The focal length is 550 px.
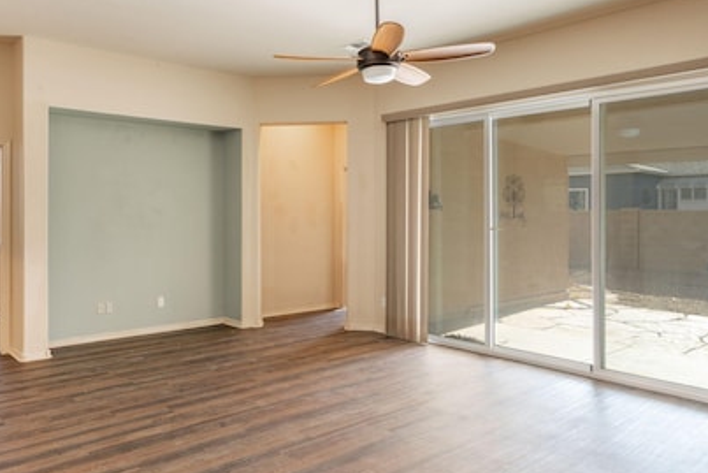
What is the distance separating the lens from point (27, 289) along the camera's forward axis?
14.9 feet

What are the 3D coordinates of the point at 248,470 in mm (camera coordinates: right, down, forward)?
(-559, 1209, 2832)

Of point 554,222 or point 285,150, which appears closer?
point 554,222

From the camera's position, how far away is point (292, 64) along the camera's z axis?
5.62m

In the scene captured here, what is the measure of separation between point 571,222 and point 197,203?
385 cm

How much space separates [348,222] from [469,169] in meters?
1.46

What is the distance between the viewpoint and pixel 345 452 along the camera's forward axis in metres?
3.11

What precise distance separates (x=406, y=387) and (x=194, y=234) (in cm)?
314

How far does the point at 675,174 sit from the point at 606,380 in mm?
1650

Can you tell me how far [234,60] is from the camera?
213 inches

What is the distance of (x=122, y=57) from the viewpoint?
5040mm

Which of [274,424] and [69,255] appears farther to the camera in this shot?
[69,255]

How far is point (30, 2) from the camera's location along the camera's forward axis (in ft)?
12.0

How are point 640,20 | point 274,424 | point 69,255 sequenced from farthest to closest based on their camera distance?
1. point 69,255
2. point 640,20
3. point 274,424

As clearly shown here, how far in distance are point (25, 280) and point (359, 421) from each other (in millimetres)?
3177

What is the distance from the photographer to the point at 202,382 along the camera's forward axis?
4217 millimetres

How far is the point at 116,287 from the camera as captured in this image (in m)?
5.51

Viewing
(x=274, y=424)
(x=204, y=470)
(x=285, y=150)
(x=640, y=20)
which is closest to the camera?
(x=204, y=470)

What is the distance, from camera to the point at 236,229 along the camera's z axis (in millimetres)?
6205

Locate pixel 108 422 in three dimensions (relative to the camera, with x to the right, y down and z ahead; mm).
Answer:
(-1570, 1186, 3332)

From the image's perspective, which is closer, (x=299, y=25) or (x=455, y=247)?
(x=299, y=25)

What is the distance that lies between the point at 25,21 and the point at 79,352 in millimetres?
2990

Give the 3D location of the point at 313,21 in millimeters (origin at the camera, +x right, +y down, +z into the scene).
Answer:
(-347, -1768, 4418)
